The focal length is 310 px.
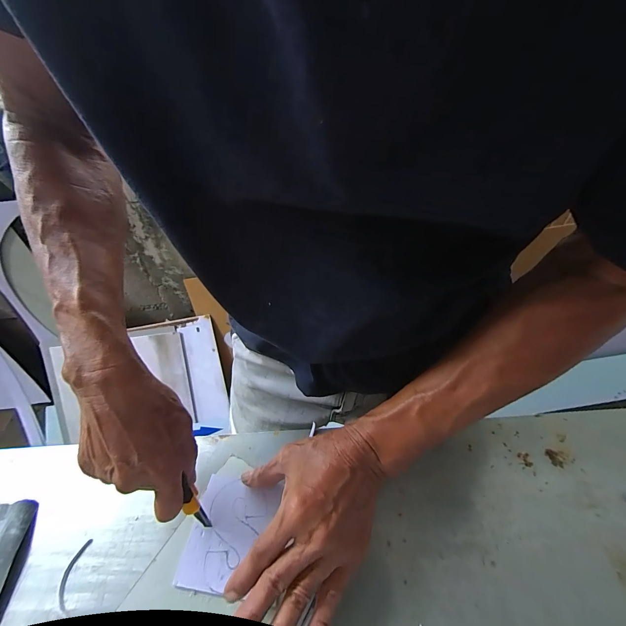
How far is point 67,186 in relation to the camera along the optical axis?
26.5cm

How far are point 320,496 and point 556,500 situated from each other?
9.26 inches

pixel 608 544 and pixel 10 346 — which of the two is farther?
pixel 10 346

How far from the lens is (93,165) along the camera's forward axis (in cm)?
28.5

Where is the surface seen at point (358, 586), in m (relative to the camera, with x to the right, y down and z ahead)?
(0.039, 0.235, 0.268)

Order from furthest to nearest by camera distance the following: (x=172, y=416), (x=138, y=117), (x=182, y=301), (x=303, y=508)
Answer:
(x=182, y=301) → (x=172, y=416) → (x=303, y=508) → (x=138, y=117)

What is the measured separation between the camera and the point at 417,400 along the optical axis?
25.8cm

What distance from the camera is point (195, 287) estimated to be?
103.3 centimetres

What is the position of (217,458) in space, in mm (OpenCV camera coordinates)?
(-106, 162, 346)

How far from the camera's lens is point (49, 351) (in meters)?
1.06

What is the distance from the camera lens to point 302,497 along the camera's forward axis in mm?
242

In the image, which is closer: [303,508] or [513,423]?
[303,508]

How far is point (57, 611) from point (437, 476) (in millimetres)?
363

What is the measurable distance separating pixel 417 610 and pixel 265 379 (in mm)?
301

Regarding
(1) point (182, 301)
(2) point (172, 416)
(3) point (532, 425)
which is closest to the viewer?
(2) point (172, 416)

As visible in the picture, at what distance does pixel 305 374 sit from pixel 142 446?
7.13 inches

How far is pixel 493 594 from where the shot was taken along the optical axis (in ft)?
0.84

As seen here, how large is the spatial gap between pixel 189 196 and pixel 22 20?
0.11m

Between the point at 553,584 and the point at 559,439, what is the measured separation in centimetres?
13.3

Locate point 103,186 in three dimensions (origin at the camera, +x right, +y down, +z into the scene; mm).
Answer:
(-192, -116, 285)

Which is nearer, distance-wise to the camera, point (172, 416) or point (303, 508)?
point (303, 508)

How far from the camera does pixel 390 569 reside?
0.895 feet

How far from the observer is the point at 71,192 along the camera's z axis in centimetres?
26.6
